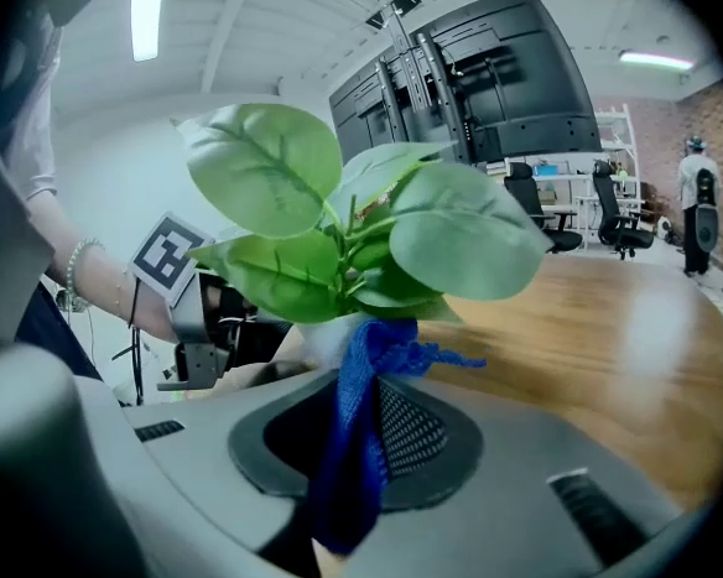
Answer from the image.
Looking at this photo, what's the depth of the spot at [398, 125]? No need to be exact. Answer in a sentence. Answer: Measured from the camera, the spot at [398, 125] is 53 cm away.
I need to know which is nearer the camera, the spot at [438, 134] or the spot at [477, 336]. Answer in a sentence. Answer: Looking at the spot at [438, 134] and the spot at [477, 336], the camera sits closer to the spot at [477, 336].
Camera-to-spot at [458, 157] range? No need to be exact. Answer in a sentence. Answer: The spot at [458, 157] is at a depth of 45 cm.
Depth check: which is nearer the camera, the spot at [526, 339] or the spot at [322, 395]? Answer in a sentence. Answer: Comparing the spot at [526, 339] with the spot at [322, 395], the nearer to the camera is the spot at [322, 395].
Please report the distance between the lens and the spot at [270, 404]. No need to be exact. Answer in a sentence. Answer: Relative to the camera, the spot at [270, 404] sits at a depth of 7 cm.
